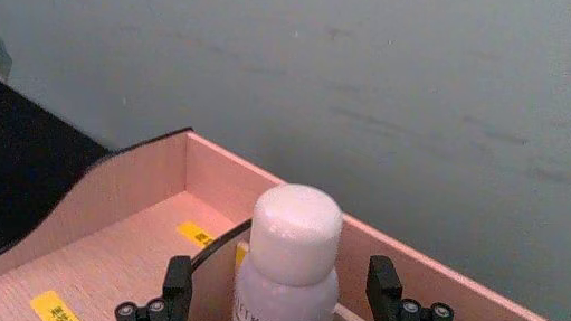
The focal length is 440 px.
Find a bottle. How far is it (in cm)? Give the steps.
Location: (286, 281)
Endpoints: (238, 273), (336, 278)
Apparent size = sqrt((336 - 238)^2 + (278 - 273)^2) = 98 px
True size ≈ 4.1 cm
Depth = focal length * true size / apparent size = 440 * 4.1 / 98 = 18.4 cm
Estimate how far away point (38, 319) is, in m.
0.241
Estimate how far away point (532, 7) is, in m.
0.245
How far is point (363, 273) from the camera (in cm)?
26.1
